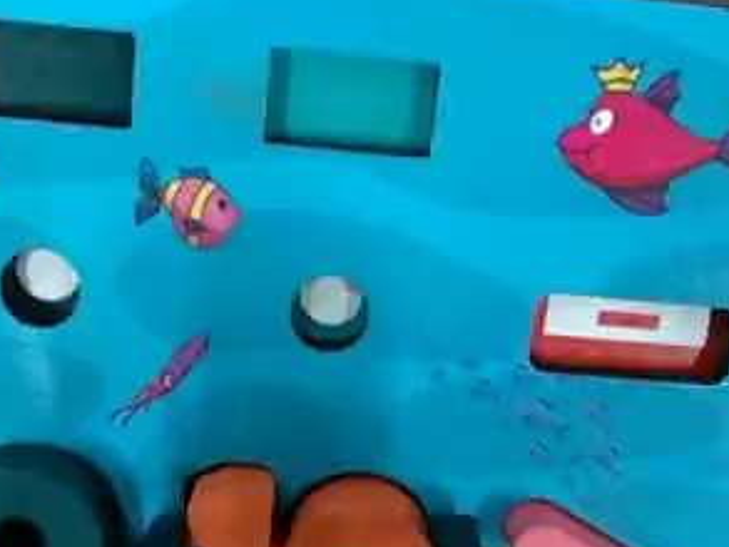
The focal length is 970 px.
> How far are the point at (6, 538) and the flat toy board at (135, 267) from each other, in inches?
2.0
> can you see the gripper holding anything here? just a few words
nothing that i can see
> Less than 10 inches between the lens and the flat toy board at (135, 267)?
Yes
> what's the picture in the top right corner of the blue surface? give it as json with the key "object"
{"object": "pink fish wearing a crown"}
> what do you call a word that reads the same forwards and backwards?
a palindrome
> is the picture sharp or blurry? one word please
blurry
